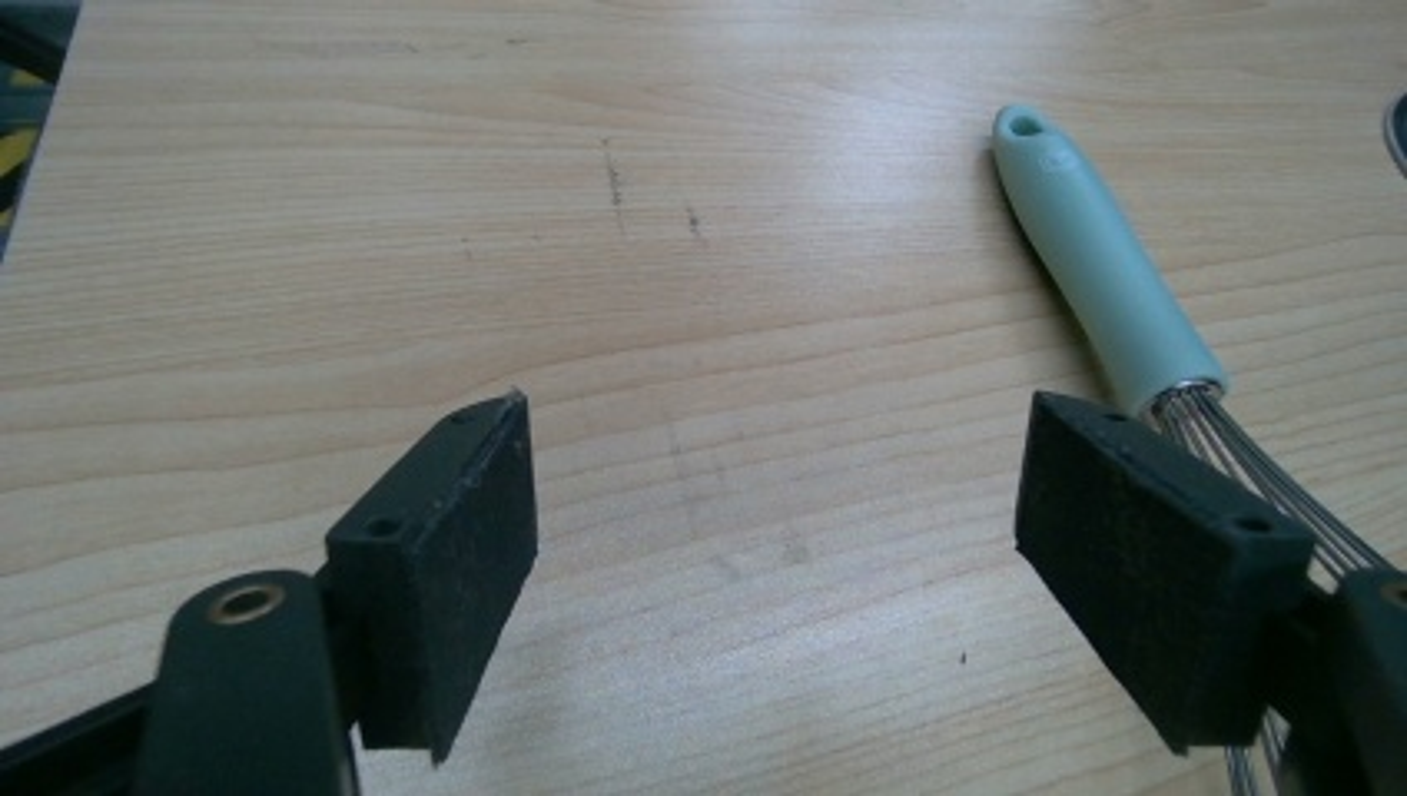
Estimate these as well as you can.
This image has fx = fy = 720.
- camera depth of the pale teal handle near (1156, 356): 17.2 centimeters.
- grip width for the pale teal handle near (1156, 356): 2.3 centimeters.
